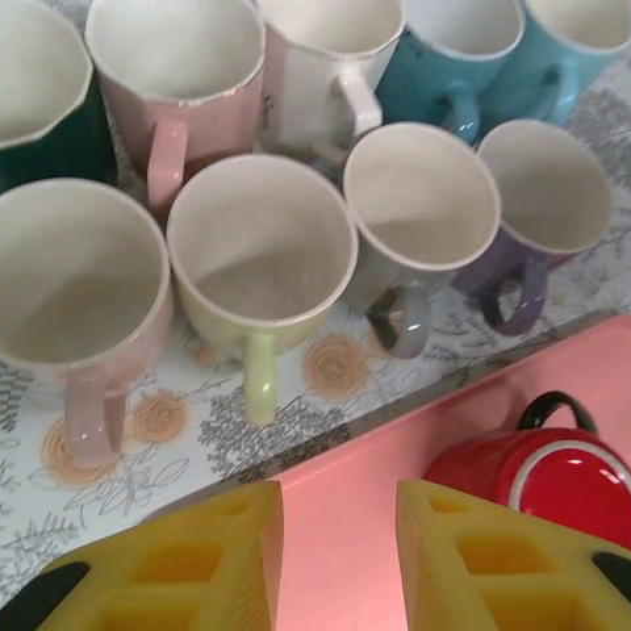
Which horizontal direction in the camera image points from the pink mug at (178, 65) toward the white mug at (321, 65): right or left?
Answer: Right
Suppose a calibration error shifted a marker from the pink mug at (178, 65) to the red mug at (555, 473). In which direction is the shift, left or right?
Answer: Right
